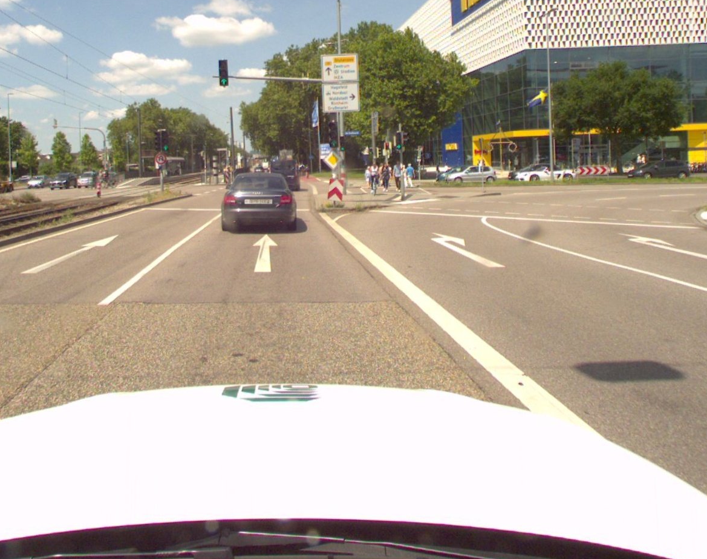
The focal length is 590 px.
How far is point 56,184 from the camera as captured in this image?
54.4 meters

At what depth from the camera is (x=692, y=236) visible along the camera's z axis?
46.6ft

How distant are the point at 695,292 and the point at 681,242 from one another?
5.95m

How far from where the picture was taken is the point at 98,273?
8247 millimetres

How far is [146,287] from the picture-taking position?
7.22 meters

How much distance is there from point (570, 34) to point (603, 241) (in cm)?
7126

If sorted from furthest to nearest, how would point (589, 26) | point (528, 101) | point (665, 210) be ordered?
point (589, 26) > point (528, 101) > point (665, 210)

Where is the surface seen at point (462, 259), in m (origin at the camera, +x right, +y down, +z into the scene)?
(1.67, -0.35, 9.83)

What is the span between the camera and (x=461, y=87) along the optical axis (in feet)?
212

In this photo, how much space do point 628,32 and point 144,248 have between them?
80.5 m

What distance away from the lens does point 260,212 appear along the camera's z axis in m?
13.1

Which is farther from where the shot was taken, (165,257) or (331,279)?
(165,257)

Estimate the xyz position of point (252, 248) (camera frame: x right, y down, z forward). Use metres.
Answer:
(-1.91, -0.54, 10.81)

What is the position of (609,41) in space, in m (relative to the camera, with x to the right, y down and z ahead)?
(31.49, -29.40, 74.80)

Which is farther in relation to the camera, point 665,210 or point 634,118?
point 634,118

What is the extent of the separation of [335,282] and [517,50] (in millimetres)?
77271

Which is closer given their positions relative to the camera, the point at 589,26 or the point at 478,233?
the point at 478,233

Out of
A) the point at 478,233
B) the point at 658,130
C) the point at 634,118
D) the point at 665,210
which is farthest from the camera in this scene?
the point at 658,130

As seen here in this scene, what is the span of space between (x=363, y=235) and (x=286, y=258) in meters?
3.61

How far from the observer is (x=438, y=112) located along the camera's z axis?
6381 cm

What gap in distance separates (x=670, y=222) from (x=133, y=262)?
1514 centimetres

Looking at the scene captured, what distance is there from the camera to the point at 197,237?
12.6 metres

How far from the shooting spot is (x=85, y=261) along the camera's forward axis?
30.4ft
